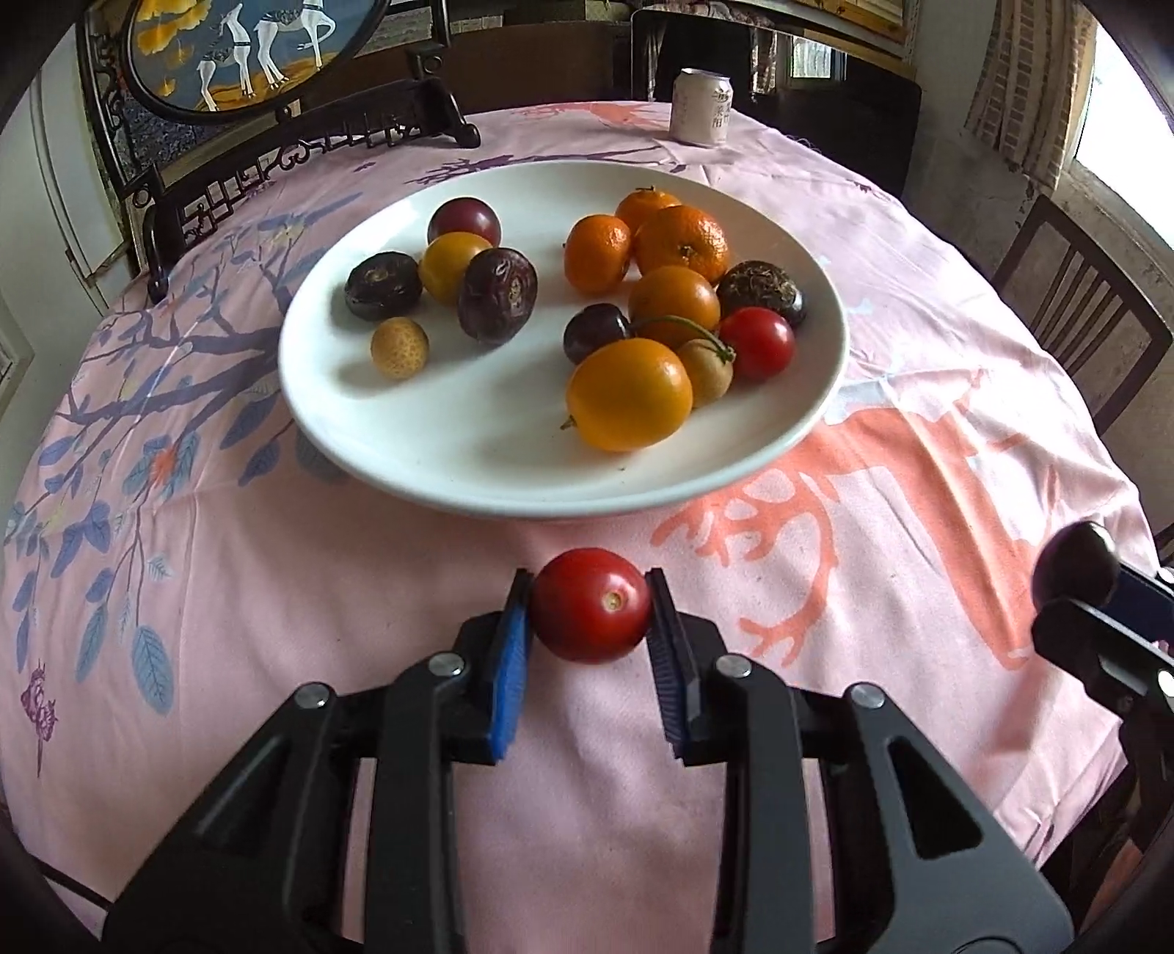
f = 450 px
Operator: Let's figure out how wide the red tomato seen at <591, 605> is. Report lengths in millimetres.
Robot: About 29 millimetres, judging by the image.
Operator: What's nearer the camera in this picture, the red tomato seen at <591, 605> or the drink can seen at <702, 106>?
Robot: Closer: the red tomato
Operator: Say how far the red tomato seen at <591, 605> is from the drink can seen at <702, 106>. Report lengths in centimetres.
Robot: I'd say 49 centimetres.
